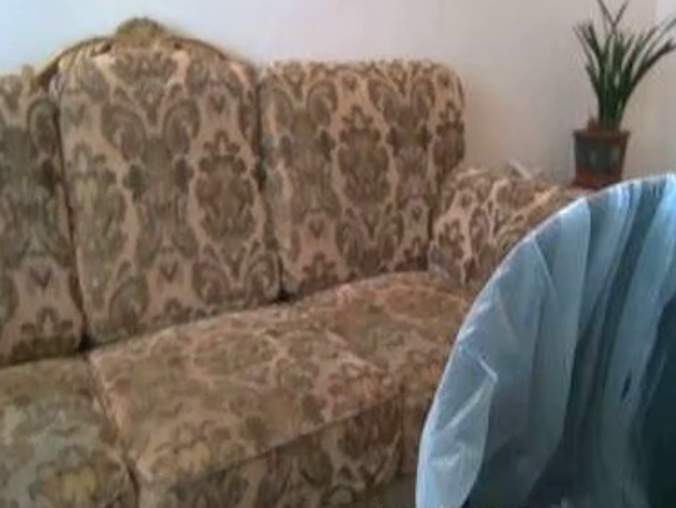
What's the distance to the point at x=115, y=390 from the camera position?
52.5 in.
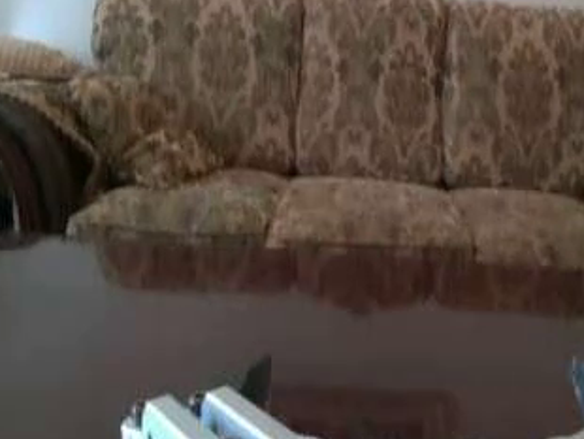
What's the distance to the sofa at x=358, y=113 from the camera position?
86.5 in.
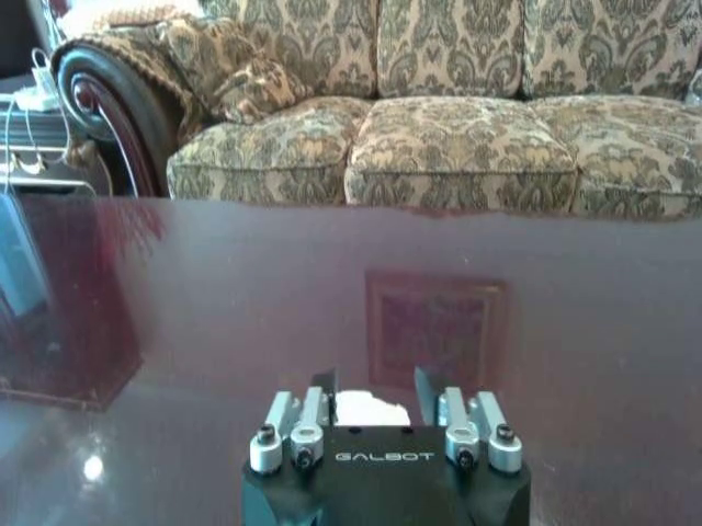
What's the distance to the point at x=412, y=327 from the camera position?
14.5 in.
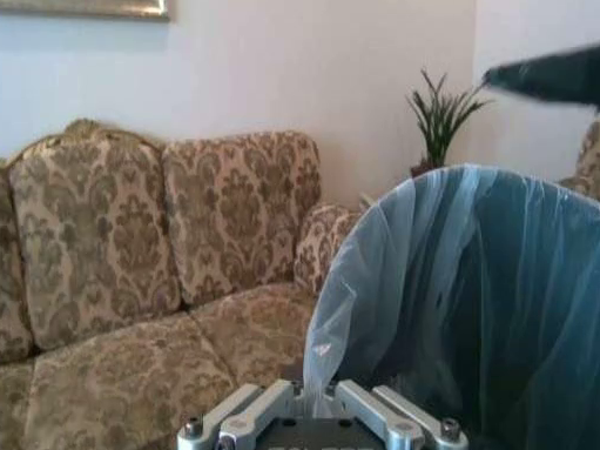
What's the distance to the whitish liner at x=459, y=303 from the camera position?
10.2 in.
